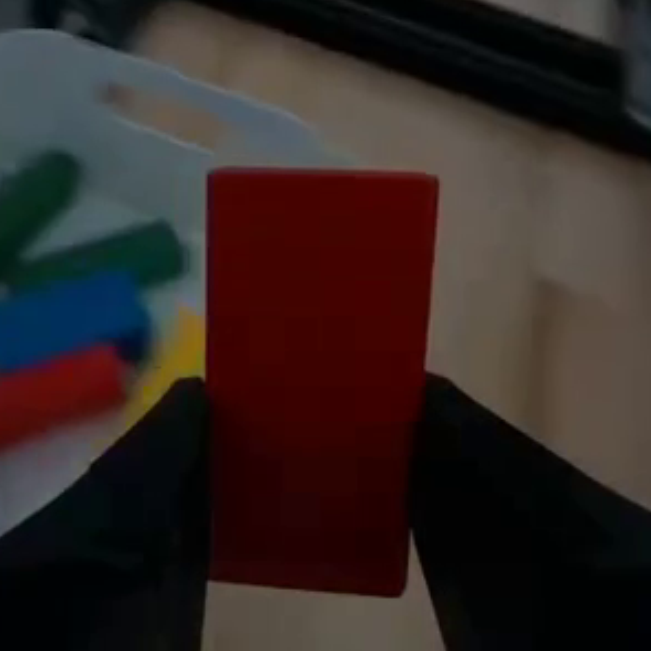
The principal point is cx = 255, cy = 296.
Provide the 3D position vector of the long red rectangular bar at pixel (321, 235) in the camera's frame, axes x forward, y left, z up, in centimeters. -> (9.1, -0.8, 0.8)
